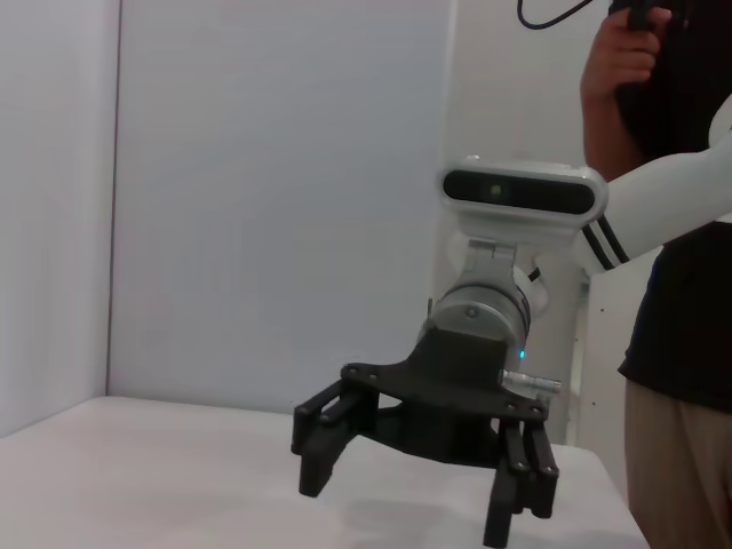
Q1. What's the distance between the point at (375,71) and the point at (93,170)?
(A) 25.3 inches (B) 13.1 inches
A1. (B)

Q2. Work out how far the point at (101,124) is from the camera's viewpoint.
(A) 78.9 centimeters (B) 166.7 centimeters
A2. (A)

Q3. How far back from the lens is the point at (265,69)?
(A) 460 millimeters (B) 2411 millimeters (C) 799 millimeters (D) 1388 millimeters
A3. (C)

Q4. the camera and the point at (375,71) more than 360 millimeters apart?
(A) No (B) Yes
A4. (B)

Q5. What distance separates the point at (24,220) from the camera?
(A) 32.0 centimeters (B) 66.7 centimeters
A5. (B)

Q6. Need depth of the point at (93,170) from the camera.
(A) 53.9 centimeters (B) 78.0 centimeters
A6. (B)

